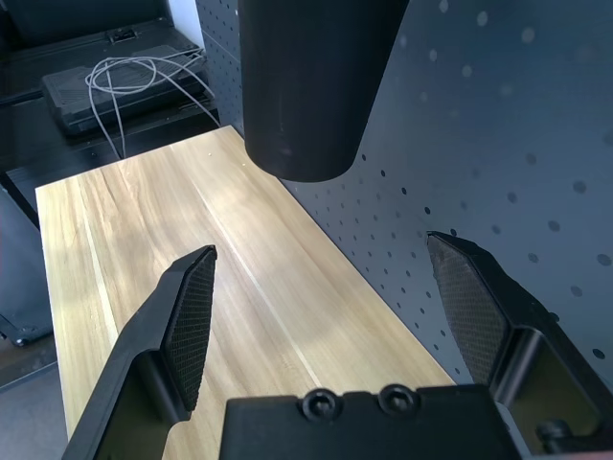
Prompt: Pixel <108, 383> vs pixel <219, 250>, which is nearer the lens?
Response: pixel <108, 383>

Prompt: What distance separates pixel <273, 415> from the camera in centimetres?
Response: 6.2 centimeters or so.

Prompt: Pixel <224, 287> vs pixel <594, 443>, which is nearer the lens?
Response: Should be pixel <594, 443>.

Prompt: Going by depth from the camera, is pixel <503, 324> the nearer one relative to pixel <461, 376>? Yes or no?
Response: Yes.

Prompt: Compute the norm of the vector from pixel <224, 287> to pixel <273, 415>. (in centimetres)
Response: About 31.8 centimeters, straight-line.

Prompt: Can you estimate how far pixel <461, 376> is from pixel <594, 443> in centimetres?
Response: About 27.6 centimeters, straight-line.

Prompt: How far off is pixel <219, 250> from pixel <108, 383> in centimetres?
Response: Somewhere around 33.0 centimeters.

